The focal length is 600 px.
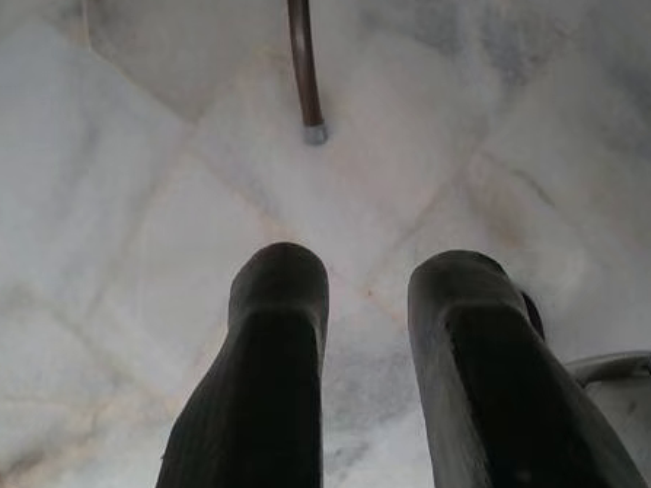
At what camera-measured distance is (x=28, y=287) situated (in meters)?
0.700

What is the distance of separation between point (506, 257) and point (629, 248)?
0.124 metres

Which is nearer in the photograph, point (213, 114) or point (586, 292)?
point (586, 292)

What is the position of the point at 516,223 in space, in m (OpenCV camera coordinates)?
(0.199, -0.021, 0.618)

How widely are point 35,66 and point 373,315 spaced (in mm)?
493

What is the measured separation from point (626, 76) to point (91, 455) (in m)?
0.723

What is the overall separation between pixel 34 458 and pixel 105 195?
32.5 centimetres

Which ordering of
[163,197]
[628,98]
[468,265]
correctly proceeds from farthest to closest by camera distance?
[163,197] → [628,98] → [468,265]

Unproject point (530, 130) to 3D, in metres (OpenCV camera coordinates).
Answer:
(0.214, -0.119, 0.617)

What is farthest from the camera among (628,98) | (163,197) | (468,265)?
(163,197)

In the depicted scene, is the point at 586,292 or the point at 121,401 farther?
the point at 121,401

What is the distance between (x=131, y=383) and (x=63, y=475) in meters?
0.142

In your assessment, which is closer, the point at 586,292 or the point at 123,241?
the point at 586,292

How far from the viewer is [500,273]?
0.310ft

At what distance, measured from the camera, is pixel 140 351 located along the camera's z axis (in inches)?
26.68

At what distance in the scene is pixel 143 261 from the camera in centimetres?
67.7

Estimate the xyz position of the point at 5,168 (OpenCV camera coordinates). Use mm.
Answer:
(-383, -91, 705)

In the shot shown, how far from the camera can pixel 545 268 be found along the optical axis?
2.013 ft

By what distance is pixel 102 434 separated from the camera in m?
0.685

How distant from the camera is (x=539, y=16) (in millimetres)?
618

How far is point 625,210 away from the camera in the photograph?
1.978 ft

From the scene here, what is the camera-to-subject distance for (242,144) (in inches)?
26.01

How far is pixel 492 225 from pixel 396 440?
9.95 inches
